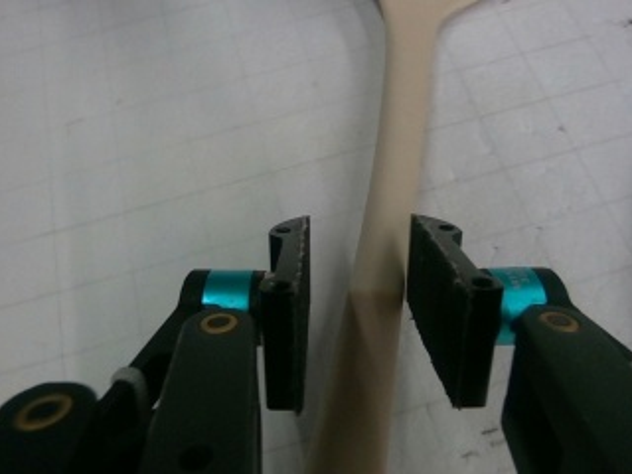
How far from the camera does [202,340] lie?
2.40 inches

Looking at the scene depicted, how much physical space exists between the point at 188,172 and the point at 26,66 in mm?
83

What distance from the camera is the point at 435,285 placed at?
3.26 inches

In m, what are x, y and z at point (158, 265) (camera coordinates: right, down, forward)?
(-0.048, 0.009, 0.131)

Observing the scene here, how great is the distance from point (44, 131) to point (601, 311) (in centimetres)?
18.8

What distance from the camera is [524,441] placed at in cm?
6.6

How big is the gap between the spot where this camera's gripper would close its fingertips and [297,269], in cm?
3.9

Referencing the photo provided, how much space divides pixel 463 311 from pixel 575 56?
0.409 feet

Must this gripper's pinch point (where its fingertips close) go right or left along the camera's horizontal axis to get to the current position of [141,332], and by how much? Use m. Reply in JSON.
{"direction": "left", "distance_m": 0.060}

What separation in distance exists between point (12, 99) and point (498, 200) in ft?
0.57

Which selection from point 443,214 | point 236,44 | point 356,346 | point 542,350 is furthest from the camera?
point 236,44

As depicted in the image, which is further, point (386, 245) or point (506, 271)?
point (386, 245)

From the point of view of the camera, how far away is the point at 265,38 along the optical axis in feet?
0.52

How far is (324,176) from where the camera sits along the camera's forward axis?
0.14 meters

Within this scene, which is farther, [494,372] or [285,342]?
[494,372]

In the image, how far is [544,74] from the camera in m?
0.14

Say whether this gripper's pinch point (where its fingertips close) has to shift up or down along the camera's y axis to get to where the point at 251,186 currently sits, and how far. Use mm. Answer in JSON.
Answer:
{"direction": "up", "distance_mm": 25}

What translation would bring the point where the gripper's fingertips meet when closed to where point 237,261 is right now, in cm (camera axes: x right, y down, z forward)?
(-3.2, -0.1, 1.8)

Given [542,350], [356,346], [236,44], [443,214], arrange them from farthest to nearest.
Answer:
[236,44]
[443,214]
[356,346]
[542,350]

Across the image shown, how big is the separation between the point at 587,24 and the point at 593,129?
0.143 ft

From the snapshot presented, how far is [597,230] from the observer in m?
0.13

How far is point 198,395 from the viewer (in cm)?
5.1

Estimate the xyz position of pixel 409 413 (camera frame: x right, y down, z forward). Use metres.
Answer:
(0.025, 0.047, 0.113)

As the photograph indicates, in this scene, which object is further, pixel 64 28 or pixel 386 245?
pixel 64 28

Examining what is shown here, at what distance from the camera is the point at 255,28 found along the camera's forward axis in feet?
0.53

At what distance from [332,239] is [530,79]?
8.8 cm

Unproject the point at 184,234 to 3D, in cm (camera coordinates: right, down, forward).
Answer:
(-4.1, -0.1, 13.4)
